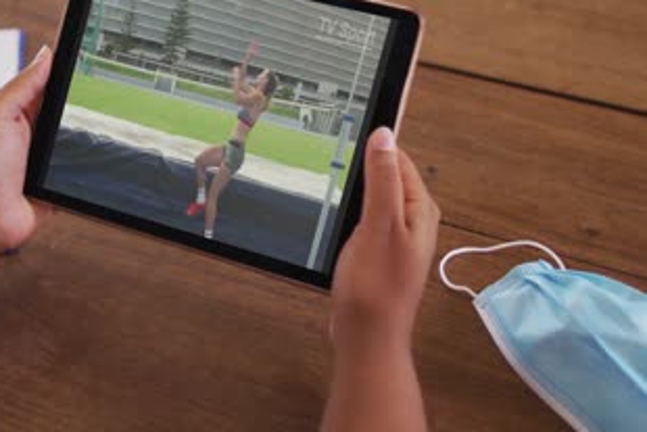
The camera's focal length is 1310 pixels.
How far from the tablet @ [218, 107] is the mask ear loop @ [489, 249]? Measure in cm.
Approx. 22.0 centimetres.
